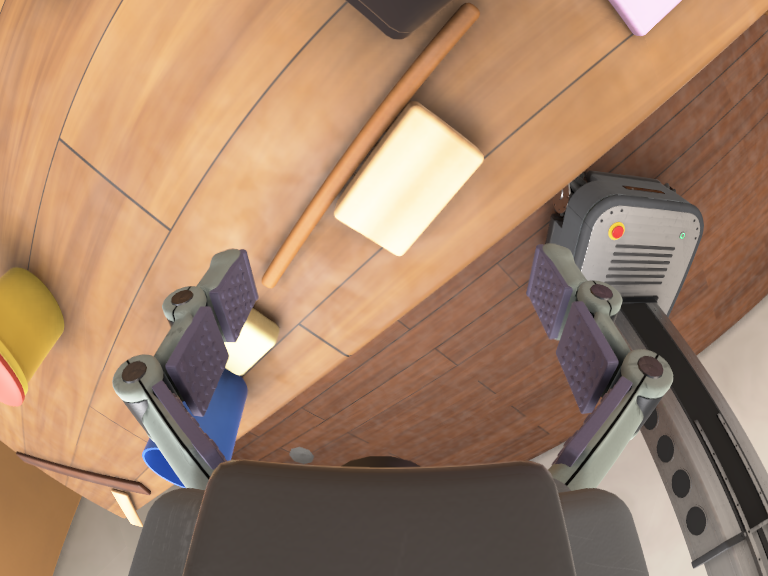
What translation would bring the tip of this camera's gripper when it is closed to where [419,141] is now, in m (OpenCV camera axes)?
(0.016, -0.070, 0.049)

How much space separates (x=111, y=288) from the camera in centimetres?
27.0

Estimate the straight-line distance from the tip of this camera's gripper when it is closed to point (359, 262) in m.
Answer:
0.119

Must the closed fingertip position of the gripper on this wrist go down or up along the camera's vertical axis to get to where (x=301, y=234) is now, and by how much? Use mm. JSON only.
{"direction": "up", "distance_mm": 27}

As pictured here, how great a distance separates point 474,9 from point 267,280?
8.26 inches

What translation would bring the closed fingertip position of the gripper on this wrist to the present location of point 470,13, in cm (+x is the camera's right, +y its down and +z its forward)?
(4.2, -13.4, 1.7)

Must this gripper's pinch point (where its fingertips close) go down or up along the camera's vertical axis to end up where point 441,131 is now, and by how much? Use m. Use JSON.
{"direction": "up", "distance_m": 0.074}

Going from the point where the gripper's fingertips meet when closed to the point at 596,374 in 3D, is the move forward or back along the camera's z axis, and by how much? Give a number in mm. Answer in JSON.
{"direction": "back", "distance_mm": 52}

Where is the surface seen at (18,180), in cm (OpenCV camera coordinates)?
(-30.6, -9.0, 20.6)

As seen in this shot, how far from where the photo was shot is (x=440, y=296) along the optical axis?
120.5 centimetres

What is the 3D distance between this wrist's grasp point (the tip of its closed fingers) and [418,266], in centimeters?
12.1

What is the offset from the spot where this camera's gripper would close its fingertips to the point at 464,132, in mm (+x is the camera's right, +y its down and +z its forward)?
(44, -83, 66)

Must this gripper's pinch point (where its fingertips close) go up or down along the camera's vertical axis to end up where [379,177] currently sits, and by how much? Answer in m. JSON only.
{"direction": "up", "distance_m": 0.053}

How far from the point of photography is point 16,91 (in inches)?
6.48

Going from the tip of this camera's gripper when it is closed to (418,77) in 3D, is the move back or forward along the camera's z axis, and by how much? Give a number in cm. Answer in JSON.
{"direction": "forward", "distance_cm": 3.8}

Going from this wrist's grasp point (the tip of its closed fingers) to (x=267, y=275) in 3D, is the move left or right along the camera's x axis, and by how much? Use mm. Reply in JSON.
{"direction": "left", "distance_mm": 82}

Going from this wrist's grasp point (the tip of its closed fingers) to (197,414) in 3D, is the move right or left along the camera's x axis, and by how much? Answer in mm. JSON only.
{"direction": "left", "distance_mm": 57}

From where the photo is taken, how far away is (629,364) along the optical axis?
8.1 centimetres
